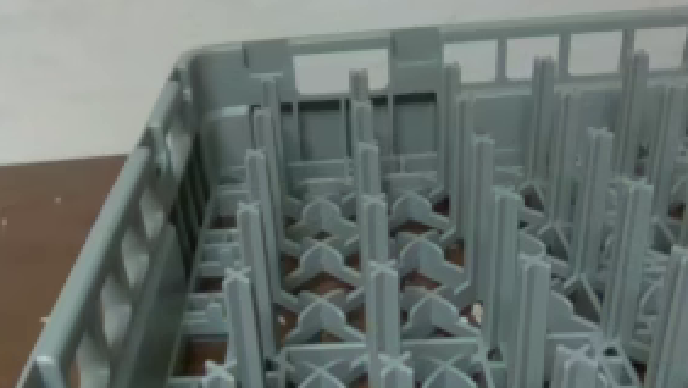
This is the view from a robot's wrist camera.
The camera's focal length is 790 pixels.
Tell me how far into the scene the spot at pixel (389, 106) sits, measured from the camera. Spell it out.
five hundred twenty-two millimetres

How far off is the spot at pixel (542, 213) from whoever took this picture? Spell it out.
four hundred sixty millimetres

How far are the spot at pixel (637, 67) and the spot at pixel (389, 106) from each other? Spell it out.
one hundred fifty-six millimetres

Guess how far the spot at pixel (572, 91) is from the lens. Spell it out.
five hundred ten millimetres

